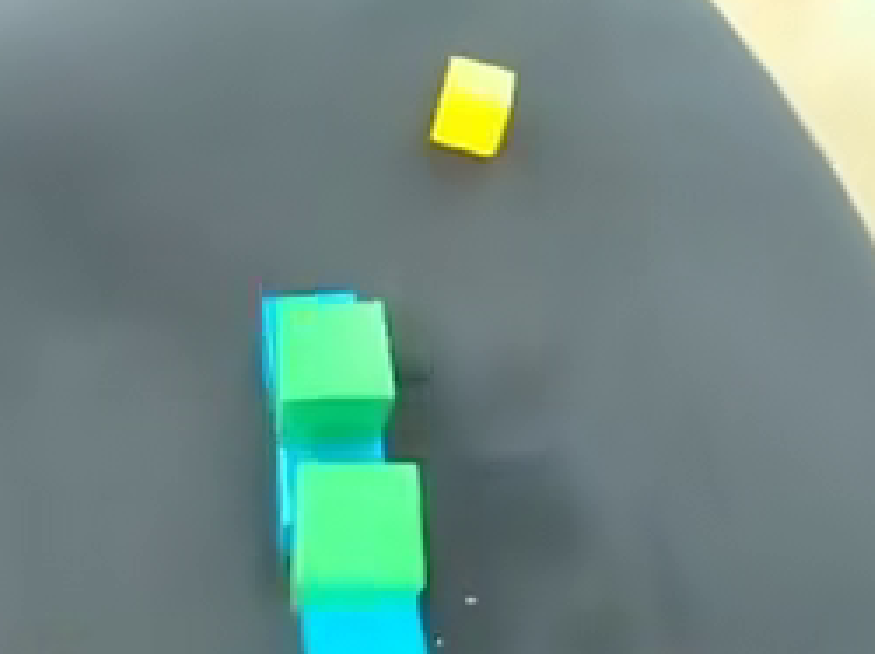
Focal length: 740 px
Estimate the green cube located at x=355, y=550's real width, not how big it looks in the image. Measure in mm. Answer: Around 29 millimetres across.
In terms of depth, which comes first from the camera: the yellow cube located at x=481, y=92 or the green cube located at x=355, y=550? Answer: The green cube sits closer.
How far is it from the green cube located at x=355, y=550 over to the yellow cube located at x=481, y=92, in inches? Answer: 9 inches
